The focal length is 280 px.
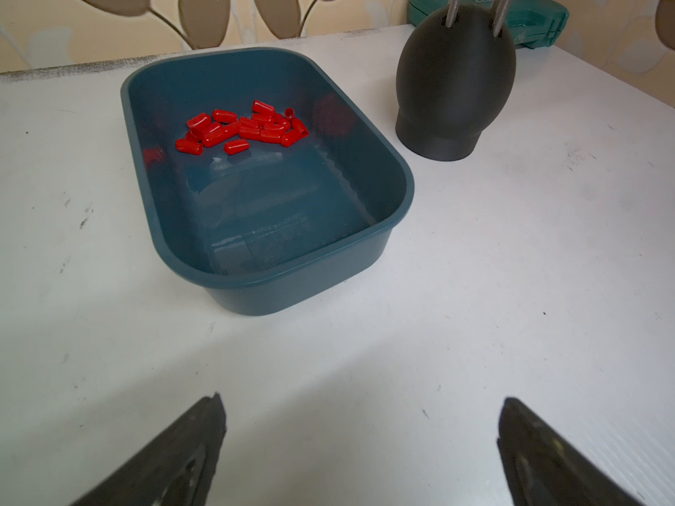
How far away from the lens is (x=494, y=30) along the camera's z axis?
0.234 metres

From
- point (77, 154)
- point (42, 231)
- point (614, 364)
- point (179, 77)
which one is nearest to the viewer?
point (614, 364)

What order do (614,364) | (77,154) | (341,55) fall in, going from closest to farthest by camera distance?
(614,364), (77,154), (341,55)

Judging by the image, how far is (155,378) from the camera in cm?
18.3

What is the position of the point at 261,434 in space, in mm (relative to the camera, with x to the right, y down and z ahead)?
(-43, 98, 167)

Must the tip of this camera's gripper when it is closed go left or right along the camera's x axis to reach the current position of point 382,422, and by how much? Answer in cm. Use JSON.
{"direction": "right", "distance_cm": 1.9}

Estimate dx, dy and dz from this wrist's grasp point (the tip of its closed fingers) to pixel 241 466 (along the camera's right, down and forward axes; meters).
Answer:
(-0.060, 0.059, 0.063)

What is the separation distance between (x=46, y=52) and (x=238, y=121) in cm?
28.3

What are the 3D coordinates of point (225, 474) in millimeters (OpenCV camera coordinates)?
(-59, 111, 157)

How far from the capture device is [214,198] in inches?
10.36

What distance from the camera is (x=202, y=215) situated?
25.3 centimetres

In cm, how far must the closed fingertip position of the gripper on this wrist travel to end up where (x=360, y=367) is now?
9.4

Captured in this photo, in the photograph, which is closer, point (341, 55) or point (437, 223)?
point (437, 223)

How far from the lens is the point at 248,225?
24.8 centimetres

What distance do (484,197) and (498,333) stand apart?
0.140 meters

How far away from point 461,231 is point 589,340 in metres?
0.124

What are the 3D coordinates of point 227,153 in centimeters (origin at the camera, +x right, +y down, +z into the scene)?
(-11.0, -9.4, 29.7)

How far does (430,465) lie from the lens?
0.158 m

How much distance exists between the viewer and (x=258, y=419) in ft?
0.561

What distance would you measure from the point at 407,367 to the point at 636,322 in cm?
19.6

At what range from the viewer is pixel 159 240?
159mm

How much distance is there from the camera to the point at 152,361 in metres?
0.188

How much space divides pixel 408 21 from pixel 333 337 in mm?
625

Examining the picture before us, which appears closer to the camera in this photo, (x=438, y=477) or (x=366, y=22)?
(x=438, y=477)

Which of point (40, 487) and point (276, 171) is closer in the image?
point (40, 487)

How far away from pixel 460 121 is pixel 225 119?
0.241 metres

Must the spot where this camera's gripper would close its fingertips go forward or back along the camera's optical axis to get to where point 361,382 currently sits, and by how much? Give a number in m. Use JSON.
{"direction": "forward", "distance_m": 0.087}
